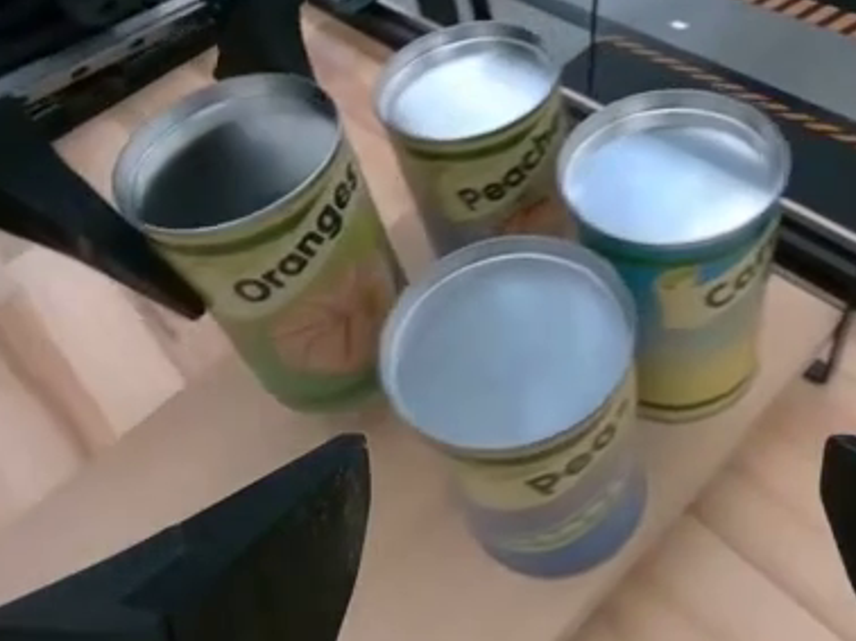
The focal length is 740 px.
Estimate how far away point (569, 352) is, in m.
0.192
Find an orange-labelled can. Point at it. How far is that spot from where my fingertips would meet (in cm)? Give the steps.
Where the fingertips would meet: at (606, 460), depth ≈ 10.9 cm
Orange-labelled can: at (261, 229), depth ≈ 20.5 cm
Ahead = object depth − fingertip depth = 20.5 − 10.9 = 9.6 cm
Right of the fingertips ≈ -8.7 cm
Down from the fingertips ≈ -4.8 cm
Straight-line distance = √(ahead² + right² + down²) = √(9.6² + (-8.7)² + (-4.8)²) = 13.8 cm
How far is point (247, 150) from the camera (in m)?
0.218
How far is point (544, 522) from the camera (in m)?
0.212
